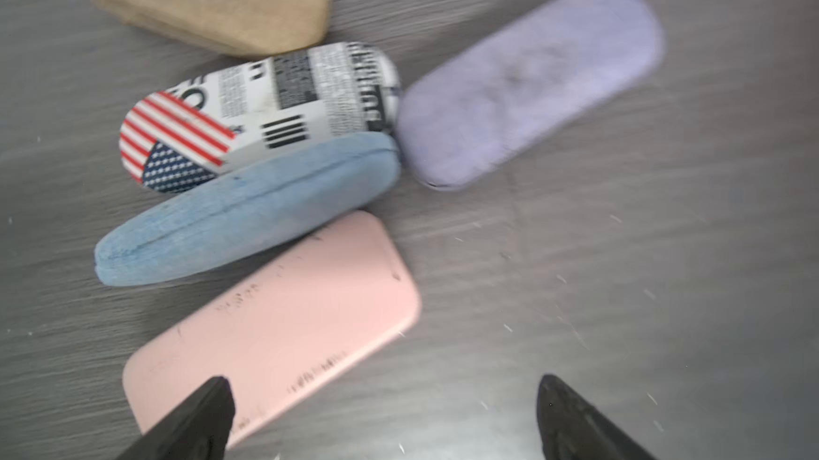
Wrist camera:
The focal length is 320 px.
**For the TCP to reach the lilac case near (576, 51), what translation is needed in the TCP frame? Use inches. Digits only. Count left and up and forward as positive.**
-4, +3, +5

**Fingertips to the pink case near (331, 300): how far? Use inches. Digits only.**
3

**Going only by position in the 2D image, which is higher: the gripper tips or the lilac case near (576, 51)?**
the lilac case near (576, 51)

